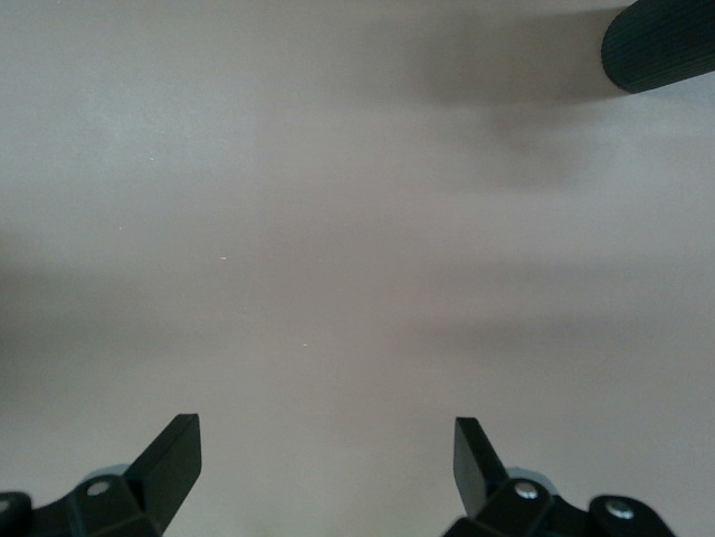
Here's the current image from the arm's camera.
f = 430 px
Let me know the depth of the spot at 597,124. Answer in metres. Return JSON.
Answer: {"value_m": 0.510}
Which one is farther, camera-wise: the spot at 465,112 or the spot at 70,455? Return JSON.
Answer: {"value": "spot at 70,455"}
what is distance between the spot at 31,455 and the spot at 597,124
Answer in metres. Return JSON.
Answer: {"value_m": 0.866}
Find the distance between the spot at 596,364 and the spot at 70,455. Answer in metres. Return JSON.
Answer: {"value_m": 0.738}
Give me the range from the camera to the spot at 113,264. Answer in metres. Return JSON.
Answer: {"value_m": 0.543}
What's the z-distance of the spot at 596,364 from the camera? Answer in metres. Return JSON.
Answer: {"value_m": 0.578}
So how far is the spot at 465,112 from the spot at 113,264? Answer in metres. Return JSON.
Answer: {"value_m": 0.472}
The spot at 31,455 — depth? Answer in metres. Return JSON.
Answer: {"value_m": 0.602}
